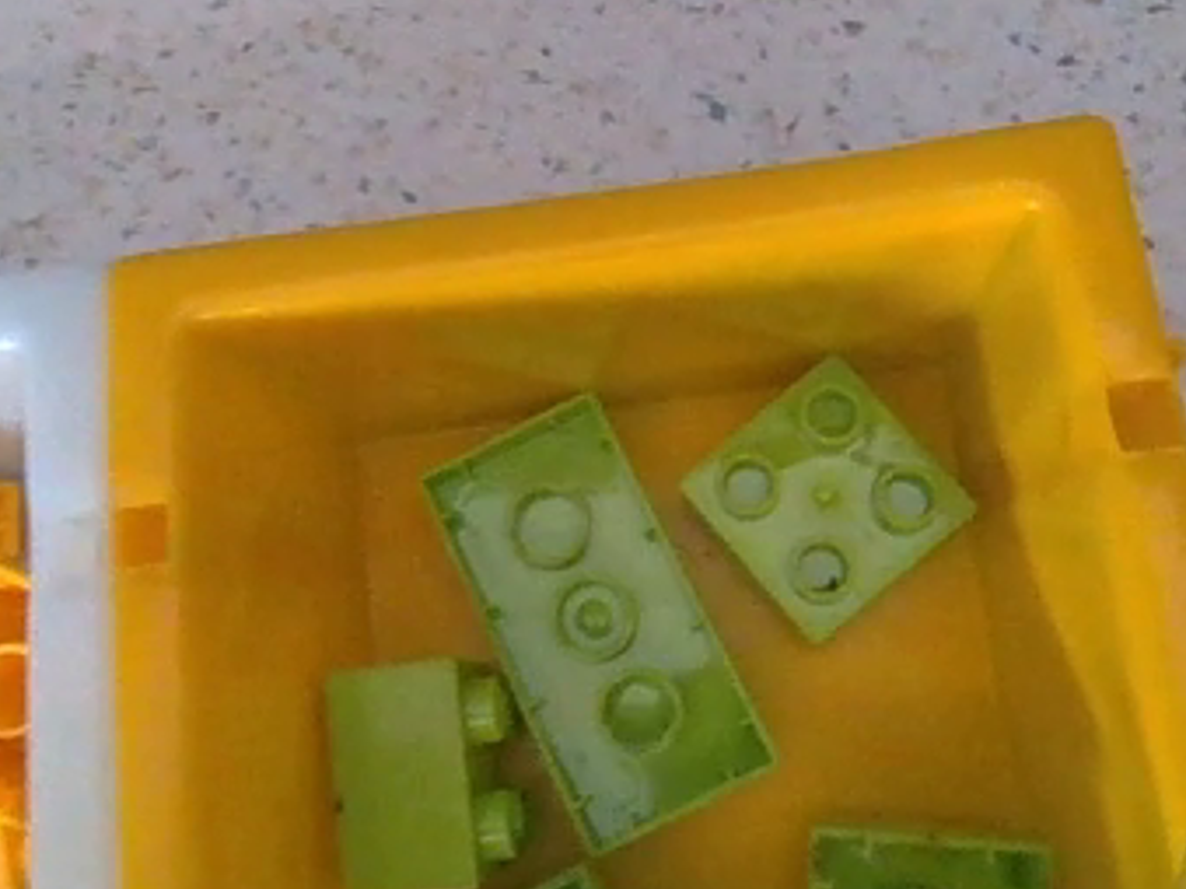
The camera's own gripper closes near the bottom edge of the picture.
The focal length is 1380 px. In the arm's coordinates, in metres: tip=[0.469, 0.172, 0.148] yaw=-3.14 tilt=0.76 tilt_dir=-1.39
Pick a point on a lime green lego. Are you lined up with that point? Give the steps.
Lime green lego: pixel (627, 687)
Where the gripper would land, going straight down: (648, 812)
Offset right in the picture: about -0.002 m
Offset up in the picture: about 0.018 m
Picture right, in the arm's axes = (cos(yaw), sin(yaw)) = (cos(-3.14), sin(-3.14)) = (-1.000, -0.002)
Picture up, in the arm's axes = (-sin(yaw), cos(yaw)) = (0.002, -1.000)
Move = offset right * picture right + offset up * picture up = -0.002 * (-1.000, -0.002) + 0.018 * (0.002, -1.000) = (0.002, -0.018) m
New position = tip + move = (0.469, 0.172) + (0.002, -0.018) = (0.471, 0.154) m
Length of the move = sqrt(0.002^2 + (-0.018)^2) = 0.018 m
Lined up (within 0.02 m)? 0.018 < 0.02, so yes
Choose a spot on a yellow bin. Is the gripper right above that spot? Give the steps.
Yellow bin: pixel (1047, 687)
Where the gripper would land, going straight down: (648, 812)
Offset right in the picture: about 0.053 m
Offset up in the picture: about 0.016 m
Picture right, in the arm's axes = (cos(yaw), sin(yaw)) = (cos(-3.14), sin(-3.14)) = (-1.000, -0.002)
Picture up, in the arm's axes = (-sin(yaw), cos(yaw)) = (0.002, -1.000)
Move = offset right * picture right + offset up * picture up = 0.053 * (-1.000, -0.002) + 0.016 * (0.002, -1.000) = (-0.053, -0.016) m
New position = tip + move = (0.469, 0.172) + (-0.053, -0.016) = (0.416, 0.156) m
Length of the move = sqrt((-0.053)^2 + (-0.016)^2) = 0.055 m
Lined up (within 0.02 m)? 0.055 >= 0.02, so no
